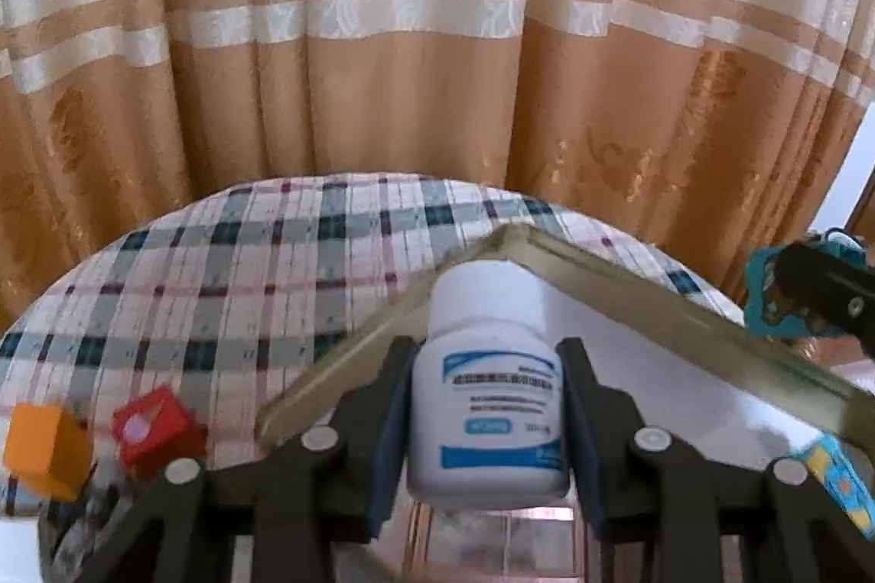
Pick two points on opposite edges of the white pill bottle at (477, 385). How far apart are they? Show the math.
Actual size: about 3.2 cm
Edges: (412, 385), (562, 385)
Apparent size = 562 - 412 = 150 px
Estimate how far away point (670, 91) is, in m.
0.527
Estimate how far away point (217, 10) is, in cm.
32.0
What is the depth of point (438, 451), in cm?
8.4
